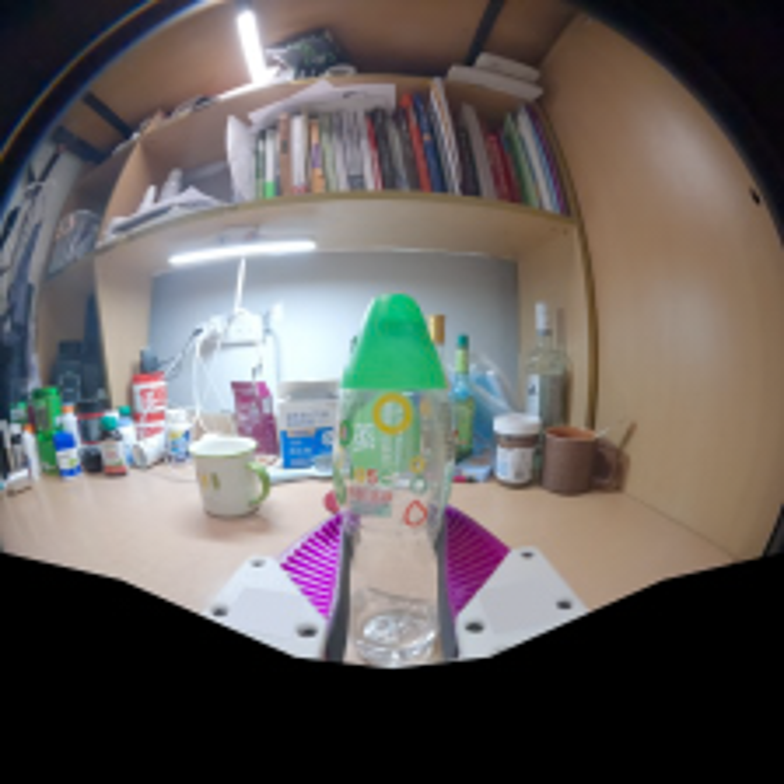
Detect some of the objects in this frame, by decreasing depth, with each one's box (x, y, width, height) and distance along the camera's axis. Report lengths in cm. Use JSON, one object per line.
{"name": "purple package", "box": [231, 382, 49, 73], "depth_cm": 56.5}
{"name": "clear glass bottle", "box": [525, 301, 45, 126], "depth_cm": 51.3}
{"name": "book", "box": [483, 130, 28, 70], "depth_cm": 44.8}
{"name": "book", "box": [455, 122, 25, 74], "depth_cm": 42.2}
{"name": "book", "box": [462, 105, 35, 95], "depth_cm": 41.3}
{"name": "book", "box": [413, 94, 35, 98], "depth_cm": 40.4}
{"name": "brown mug", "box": [542, 427, 81, 67], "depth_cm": 38.6}
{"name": "white mug", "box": [189, 438, 81, 80], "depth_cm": 32.8}

